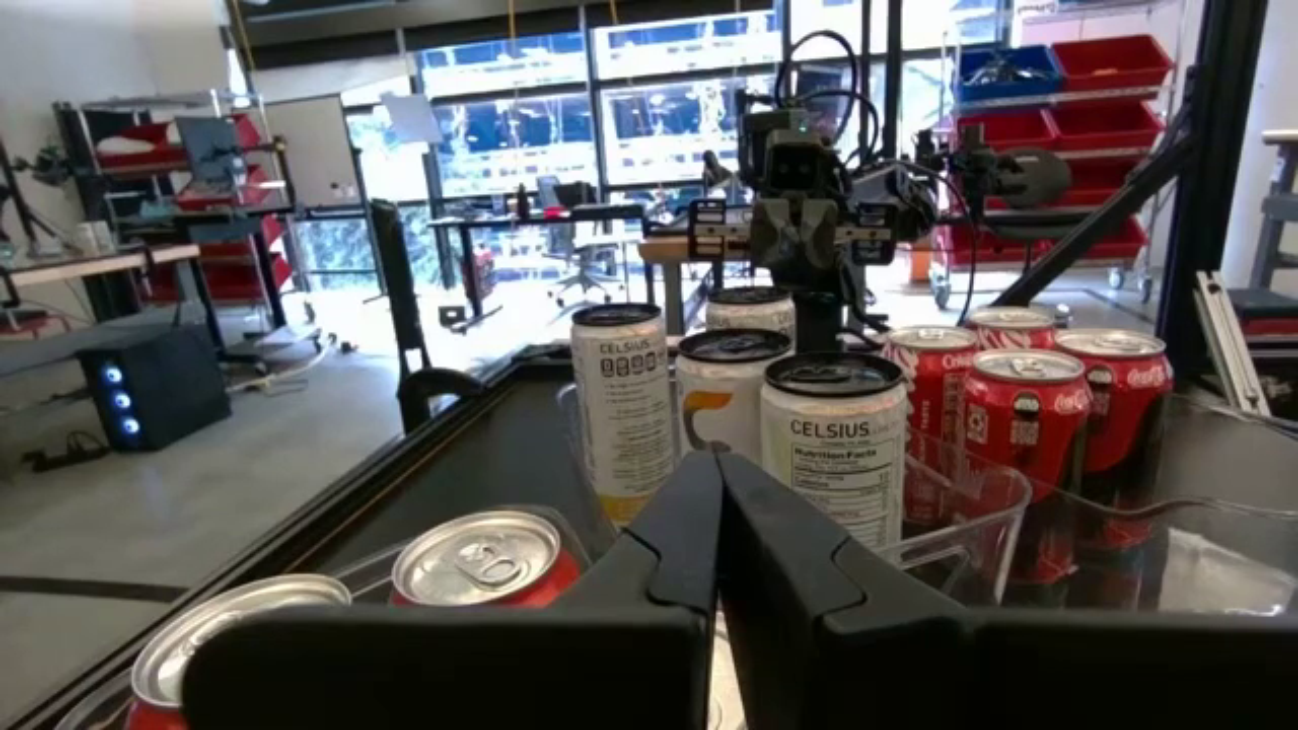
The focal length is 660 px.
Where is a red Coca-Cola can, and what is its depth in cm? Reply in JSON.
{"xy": [489, 558], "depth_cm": 24.3}
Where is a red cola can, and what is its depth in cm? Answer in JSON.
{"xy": [935, 351], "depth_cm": 40.2}
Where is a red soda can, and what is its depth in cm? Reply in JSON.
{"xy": [1011, 327], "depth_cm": 43.0}
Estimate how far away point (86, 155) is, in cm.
355.2
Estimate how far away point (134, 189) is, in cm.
357.8
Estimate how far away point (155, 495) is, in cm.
253.3
